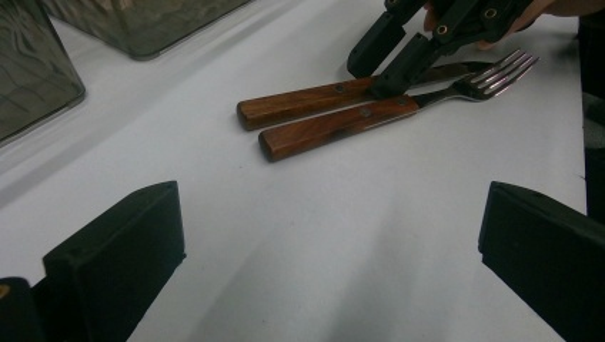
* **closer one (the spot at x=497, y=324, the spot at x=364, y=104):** spot at x=497, y=324
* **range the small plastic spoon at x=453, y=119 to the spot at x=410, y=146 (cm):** small plastic spoon not found
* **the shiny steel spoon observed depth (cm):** not in the image
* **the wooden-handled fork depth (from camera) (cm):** 16.5
